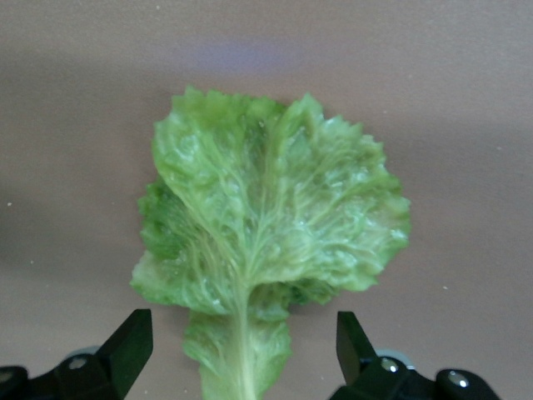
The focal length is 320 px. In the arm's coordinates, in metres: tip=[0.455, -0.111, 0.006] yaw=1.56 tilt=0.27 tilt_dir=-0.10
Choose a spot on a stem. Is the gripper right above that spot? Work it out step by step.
Stem: at (246, 367)
Where the gripper would land: (247, 318)
Gap right in the image ≈ 0.001 m
Gap up in the image ≈ -0.011 m
Image right, in the arm's axes = (cos(yaw), sin(yaw)) = (cos(1.56), sin(1.56)) = (0.011, 1.000)
Image up, in the arm's axes = (-sin(yaw), cos(yaw)) = (-1.000, 0.011)
Move = gap right × image right + gap up × image up = 0.001 × (0.011, 1.000) + (-0.011) × (-1.000, 0.011) = (0.011, 0.001) m
Target = tip + move = (0.455, -0.111) + (0.011, 0.001) = (0.466, -0.110) m
Distance to move = √(0.011² + 0.001²) = 0.011 m
Lined up (within 0.02 m)? 0.011 < 0.02, so yes
